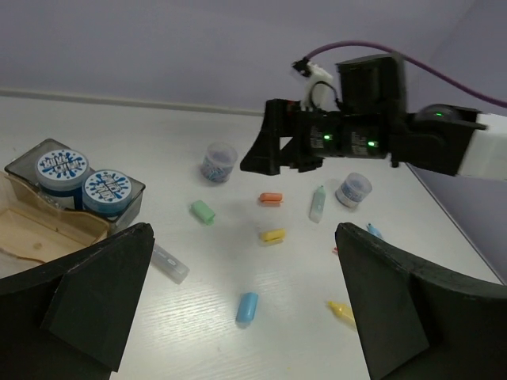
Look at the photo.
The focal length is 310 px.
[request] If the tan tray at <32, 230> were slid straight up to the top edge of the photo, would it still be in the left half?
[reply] yes
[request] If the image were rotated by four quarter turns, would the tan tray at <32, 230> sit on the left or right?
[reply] left
